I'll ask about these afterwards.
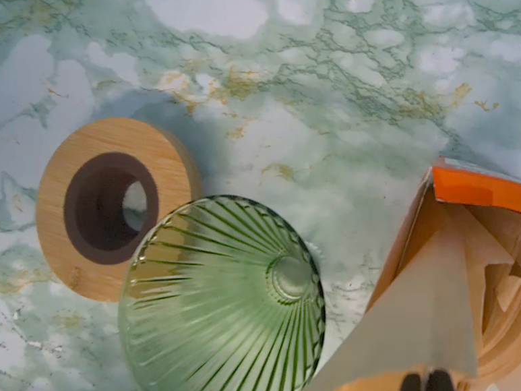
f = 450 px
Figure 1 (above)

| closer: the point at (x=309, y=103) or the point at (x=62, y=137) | The point at (x=309, y=103). |
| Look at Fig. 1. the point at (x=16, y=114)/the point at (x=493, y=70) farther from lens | The point at (x=16, y=114). |
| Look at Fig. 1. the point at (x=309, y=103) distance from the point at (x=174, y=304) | 12 centimetres. |
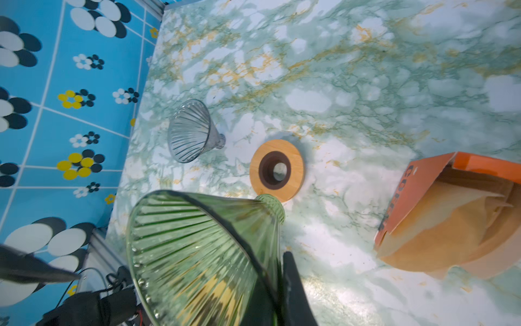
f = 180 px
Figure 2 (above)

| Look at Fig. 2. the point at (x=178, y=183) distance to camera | 45 centimetres. |
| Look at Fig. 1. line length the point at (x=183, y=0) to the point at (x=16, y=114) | 14 centimetres. |
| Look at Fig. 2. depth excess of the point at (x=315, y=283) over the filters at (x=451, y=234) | 13 centimetres. |
